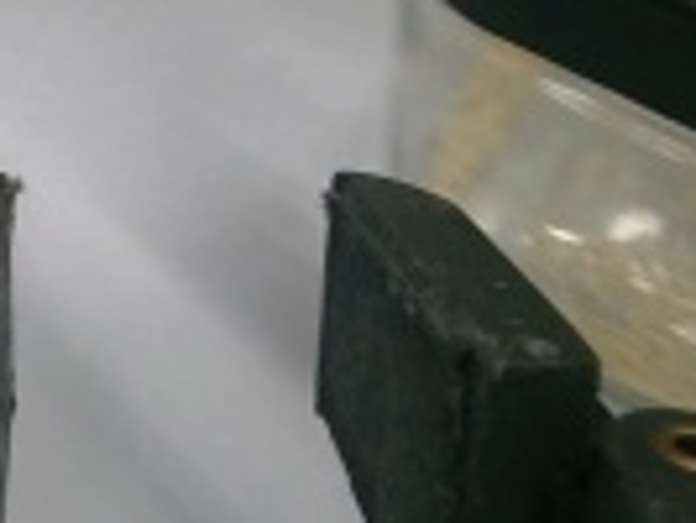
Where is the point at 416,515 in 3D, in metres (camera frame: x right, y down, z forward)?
(0.005, 0.019, 0.088)

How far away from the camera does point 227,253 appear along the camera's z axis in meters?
0.179

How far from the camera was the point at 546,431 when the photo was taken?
3.13 inches

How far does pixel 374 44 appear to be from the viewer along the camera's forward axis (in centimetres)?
19.7

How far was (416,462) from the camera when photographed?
87 mm

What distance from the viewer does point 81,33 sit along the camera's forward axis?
199 millimetres

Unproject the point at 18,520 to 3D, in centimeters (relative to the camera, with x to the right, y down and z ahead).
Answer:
(-4.7, 3.8, 16.0)

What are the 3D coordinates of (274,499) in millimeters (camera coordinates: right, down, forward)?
(-11, 33, 162)

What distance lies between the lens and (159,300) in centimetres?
17.6

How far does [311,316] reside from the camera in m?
0.174

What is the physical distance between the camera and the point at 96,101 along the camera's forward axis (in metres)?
0.192

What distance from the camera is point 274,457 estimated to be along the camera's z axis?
0.165m
